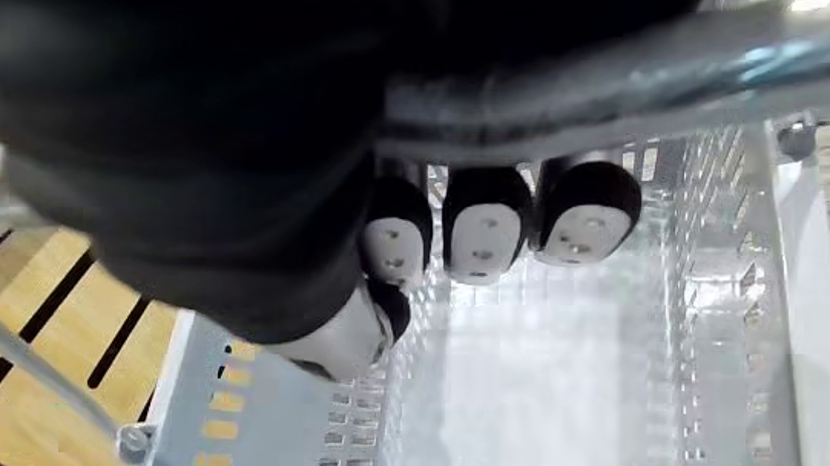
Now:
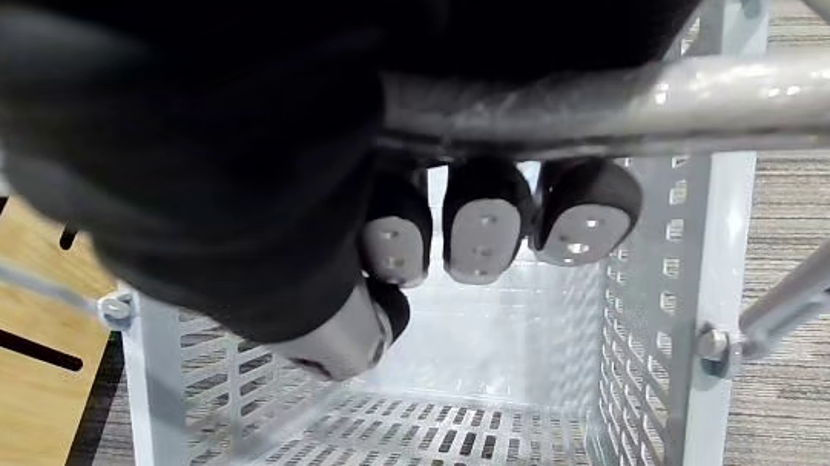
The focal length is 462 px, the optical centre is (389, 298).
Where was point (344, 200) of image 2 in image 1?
on the gripper
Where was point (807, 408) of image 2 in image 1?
out of view
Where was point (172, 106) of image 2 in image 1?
on the gripper
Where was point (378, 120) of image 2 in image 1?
on the gripper
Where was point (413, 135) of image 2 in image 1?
on the gripper
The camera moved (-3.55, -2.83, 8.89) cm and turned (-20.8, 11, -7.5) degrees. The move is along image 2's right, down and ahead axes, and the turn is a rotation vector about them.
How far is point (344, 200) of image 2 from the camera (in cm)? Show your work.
Match in image 1: it moves with the camera, so can't triangulate
Estimated depth ~ 6.6 cm
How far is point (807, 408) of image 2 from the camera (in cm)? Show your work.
Match in image 1: out of view, so can't triangulate
Estimated depth ~ 54.3 cm
